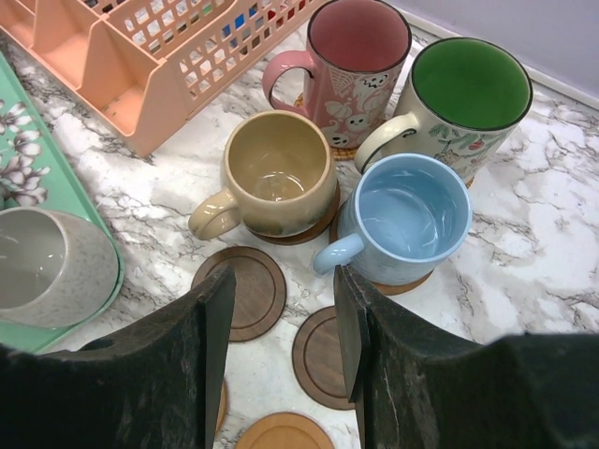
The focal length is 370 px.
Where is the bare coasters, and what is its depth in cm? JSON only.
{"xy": [246, 289], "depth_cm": 34.6}
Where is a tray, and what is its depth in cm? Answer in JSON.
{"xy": [19, 140], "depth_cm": 39.0}
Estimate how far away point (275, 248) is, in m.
0.367
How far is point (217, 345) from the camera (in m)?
0.111
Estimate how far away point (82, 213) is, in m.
0.366
